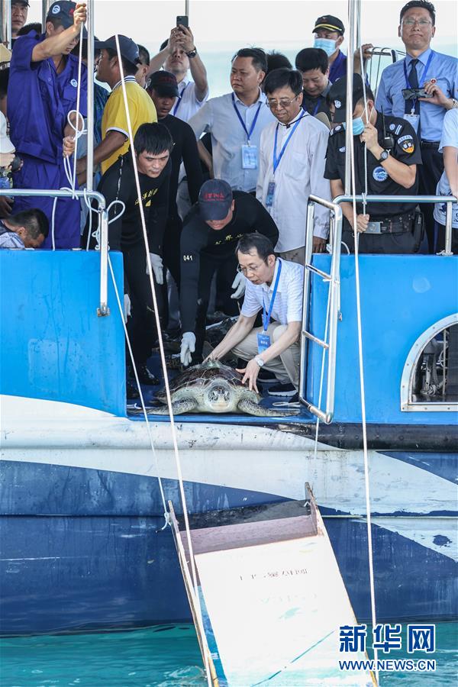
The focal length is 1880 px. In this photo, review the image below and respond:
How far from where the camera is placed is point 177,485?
886 centimetres

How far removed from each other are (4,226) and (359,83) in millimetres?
2012

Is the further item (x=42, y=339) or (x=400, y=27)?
(x=400, y=27)

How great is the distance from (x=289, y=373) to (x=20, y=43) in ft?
7.47

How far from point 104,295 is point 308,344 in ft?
4.17

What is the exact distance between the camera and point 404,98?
11.5 meters

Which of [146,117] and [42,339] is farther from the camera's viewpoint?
[146,117]

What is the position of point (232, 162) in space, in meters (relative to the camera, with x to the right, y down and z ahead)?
(0.02, -1.19, 12.42)

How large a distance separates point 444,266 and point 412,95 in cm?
257

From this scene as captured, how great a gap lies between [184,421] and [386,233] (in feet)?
6.05

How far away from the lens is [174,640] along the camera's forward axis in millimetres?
9164

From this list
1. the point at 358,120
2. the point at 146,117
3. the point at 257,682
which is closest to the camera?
the point at 257,682

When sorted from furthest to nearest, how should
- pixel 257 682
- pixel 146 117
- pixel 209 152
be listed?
1. pixel 209 152
2. pixel 146 117
3. pixel 257 682

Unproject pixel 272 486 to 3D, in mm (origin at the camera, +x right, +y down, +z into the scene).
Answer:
(208, 678, 8914)

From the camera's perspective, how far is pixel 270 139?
36.7 feet

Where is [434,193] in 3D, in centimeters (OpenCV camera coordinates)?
(127, -93, 1161)

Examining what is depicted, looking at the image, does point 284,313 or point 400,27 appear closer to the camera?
point 284,313

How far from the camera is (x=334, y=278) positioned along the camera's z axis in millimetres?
8539

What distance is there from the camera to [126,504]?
8844 mm

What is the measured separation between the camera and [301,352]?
9383mm

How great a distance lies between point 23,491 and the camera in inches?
344

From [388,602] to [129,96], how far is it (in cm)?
337

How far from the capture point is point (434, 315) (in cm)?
909
